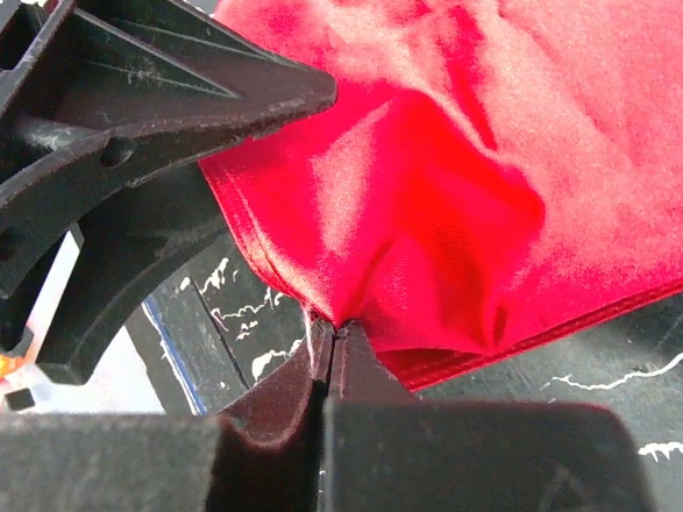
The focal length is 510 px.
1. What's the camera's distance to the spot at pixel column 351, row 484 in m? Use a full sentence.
The distance from the camera to the spot at pixel column 351, row 484 is 0.030 metres.
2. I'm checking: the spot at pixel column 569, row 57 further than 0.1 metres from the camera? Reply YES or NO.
YES.
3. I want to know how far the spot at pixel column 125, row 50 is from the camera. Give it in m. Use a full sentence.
The picture puts the spot at pixel column 125, row 50 at a depth of 0.146 metres.
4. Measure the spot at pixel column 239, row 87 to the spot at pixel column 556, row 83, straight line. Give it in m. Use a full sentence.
The distance separating the spot at pixel column 239, row 87 and the spot at pixel column 556, row 83 is roughly 0.100 metres.
